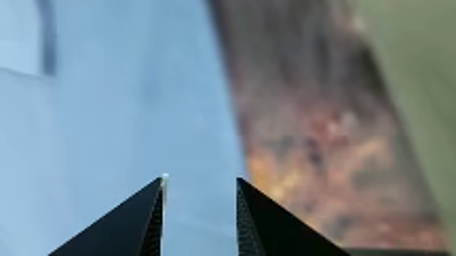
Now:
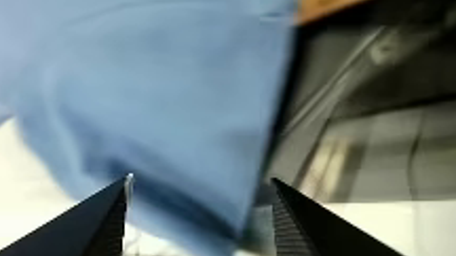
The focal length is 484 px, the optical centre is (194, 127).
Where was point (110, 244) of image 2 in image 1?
on the gripper
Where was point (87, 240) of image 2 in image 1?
on the gripper
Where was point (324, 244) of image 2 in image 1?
on the gripper
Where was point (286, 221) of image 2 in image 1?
on the gripper
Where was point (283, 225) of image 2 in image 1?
on the gripper
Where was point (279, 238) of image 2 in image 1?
on the gripper
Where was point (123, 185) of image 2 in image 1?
on the gripper
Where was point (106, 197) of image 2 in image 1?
on the gripper
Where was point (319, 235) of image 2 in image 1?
on the gripper
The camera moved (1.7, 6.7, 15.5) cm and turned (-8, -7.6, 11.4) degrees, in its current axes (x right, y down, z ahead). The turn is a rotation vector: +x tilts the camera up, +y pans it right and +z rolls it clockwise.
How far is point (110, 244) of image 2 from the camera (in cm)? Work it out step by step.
In image 1: it moves with the camera, so can't triangulate
Estimated depth ≈ 17.2 cm
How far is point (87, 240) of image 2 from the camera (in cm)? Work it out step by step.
In image 1: it moves with the camera, so can't triangulate
Estimated depth ≈ 14.5 cm
